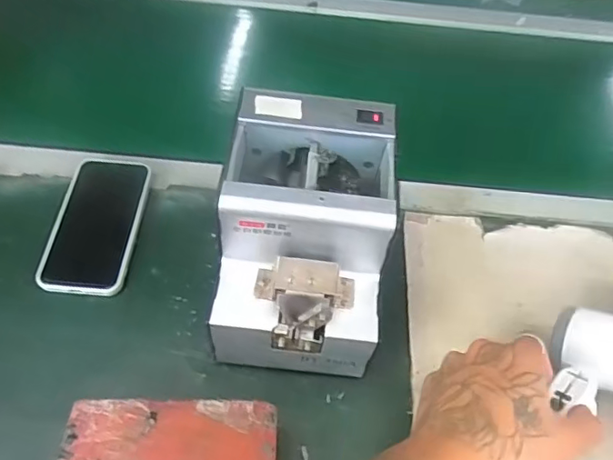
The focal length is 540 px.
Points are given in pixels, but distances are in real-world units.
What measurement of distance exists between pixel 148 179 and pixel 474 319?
34.1 cm

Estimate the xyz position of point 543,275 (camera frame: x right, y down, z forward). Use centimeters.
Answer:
(22.7, 4.4, 51.4)

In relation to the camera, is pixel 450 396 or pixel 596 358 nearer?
pixel 450 396

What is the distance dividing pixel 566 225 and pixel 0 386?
21.24 inches

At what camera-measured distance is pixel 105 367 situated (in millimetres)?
443

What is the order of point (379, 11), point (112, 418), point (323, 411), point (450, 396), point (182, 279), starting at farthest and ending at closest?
point (379, 11)
point (182, 279)
point (323, 411)
point (112, 418)
point (450, 396)

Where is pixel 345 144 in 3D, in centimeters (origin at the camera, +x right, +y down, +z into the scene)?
(3.1, -6.9, 42.8)

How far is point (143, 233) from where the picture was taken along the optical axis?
0.509 m

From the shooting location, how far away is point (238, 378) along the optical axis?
0.436 m

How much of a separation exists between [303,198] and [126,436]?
20.5 cm

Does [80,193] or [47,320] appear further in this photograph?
[80,193]

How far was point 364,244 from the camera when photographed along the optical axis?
41.0 cm

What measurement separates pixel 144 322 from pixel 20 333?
0.332 ft

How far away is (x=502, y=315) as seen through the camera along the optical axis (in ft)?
1.602

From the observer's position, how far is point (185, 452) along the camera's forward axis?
14.46 inches

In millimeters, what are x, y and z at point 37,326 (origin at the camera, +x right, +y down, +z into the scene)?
(-227, 82, 453)

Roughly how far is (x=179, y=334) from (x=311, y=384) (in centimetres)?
12.1

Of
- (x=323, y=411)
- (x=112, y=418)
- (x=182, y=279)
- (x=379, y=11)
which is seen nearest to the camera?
(x=112, y=418)

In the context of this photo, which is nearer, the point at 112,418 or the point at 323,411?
the point at 112,418

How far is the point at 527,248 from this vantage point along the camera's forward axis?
20.75 inches

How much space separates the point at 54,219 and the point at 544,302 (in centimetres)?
46.6

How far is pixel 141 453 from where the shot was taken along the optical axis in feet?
1.200

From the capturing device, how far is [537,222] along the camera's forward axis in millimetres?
547
